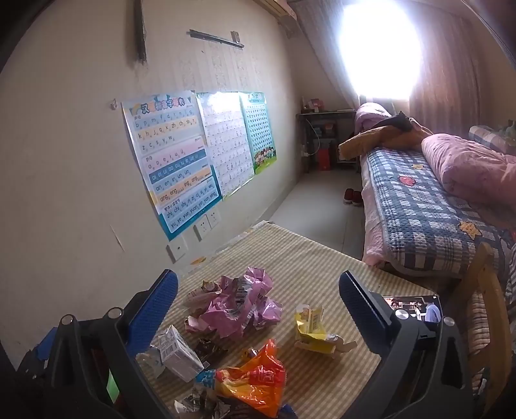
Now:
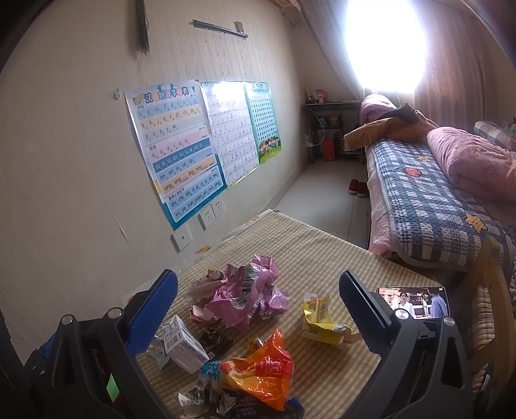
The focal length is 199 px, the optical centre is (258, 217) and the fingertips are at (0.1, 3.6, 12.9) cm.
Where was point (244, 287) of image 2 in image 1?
[238, 298]
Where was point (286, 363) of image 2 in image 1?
[278, 372]
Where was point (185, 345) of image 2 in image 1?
[180, 355]
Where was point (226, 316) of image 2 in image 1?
[221, 326]
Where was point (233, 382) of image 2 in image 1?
[228, 390]
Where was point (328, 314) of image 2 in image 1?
[320, 324]
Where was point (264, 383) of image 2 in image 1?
[258, 391]
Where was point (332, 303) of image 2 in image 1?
[325, 313]
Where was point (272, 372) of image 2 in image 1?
[265, 381]
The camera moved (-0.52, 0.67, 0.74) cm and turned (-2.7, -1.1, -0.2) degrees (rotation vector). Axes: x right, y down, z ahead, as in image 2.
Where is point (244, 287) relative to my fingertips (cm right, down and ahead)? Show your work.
In image 1: (238, 298)
Lens distortion: small
Corrected for the turn = (238, 298) rotated by (2.7, 1.1, 0.2) degrees = (242, 287)
Parallax in x = 242 - 244 = -2 px, too small to triangulate
Estimated depth ≈ 31.4 cm
Right of the camera ≈ -2.2 cm
Down from the camera ≈ 11.5 cm
From the fingertips = (right, down, depth) - fingertips = (-2.2, 11.5, 31.4) - (0.1, 3.6, 12.9) = (-2.3, 7.9, 18.5) cm
Between the fingers? no
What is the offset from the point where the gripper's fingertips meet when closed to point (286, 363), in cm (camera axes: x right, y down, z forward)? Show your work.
In image 1: (278, 372)
Lens distortion: too large to triangulate
Estimated depth ≈ 19.4 cm
Right of the camera ≈ 3.4 cm
Down from the camera ≈ 17.9 cm
From the fingertips = (right, down, depth) - fingertips = (3.4, 17.9, 19.4) - (0.1, 3.6, 12.9) = (3.3, 14.3, 6.5) cm
Between the fingers? no
